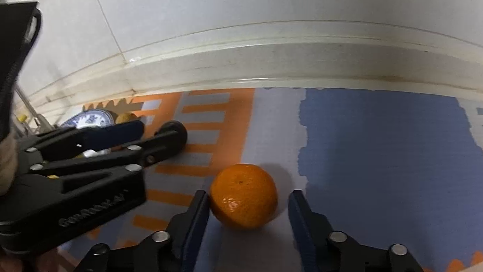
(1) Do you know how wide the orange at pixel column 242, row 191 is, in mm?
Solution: 36 mm
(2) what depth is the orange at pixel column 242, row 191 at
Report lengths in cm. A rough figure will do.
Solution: 11 cm
